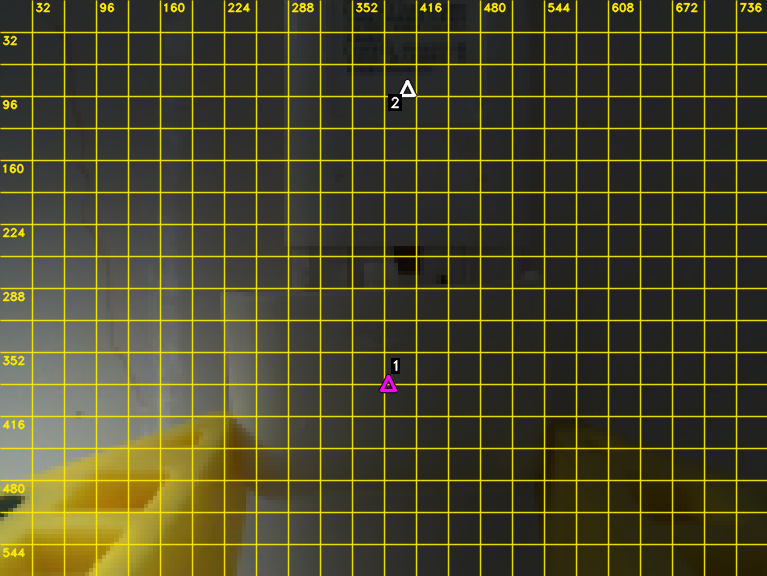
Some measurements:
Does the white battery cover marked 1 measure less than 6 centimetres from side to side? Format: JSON {"result": true}
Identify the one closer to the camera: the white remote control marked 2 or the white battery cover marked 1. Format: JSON {"result": "white battery cover"}
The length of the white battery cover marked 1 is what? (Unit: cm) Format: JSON {"result_cm": 5}
